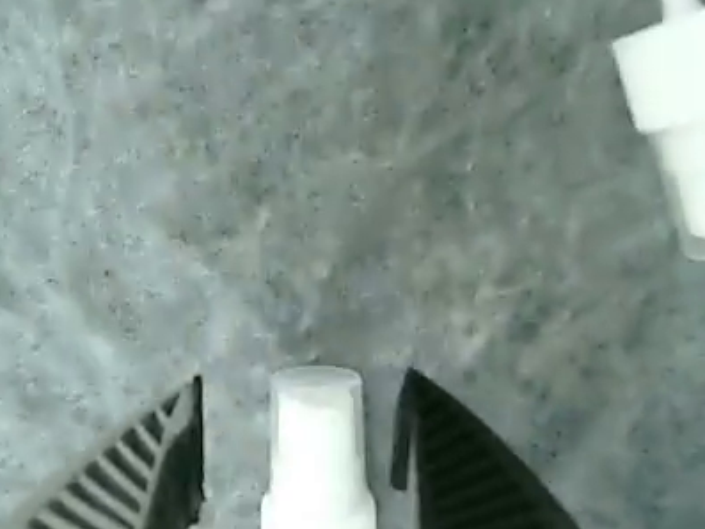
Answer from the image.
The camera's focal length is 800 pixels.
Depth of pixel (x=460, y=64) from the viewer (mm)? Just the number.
147
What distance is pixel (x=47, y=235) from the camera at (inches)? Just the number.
5.9
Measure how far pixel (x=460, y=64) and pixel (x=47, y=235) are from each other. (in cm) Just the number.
8.3
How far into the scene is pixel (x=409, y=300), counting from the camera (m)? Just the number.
0.151
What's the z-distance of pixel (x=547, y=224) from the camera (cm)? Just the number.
15.0
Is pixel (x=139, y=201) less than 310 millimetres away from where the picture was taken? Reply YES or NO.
YES.
